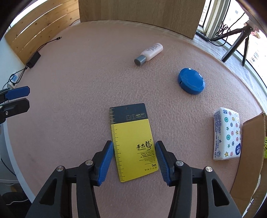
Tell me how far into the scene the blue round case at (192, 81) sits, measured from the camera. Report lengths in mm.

141 millimeters

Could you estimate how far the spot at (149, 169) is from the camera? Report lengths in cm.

11.5 centimeters

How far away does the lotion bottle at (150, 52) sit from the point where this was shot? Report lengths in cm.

15.9 centimeters

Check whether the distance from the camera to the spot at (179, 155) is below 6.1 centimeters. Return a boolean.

false

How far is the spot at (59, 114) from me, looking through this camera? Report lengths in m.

0.146 meters

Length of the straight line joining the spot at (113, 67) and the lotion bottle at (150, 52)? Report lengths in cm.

7.3 centimeters

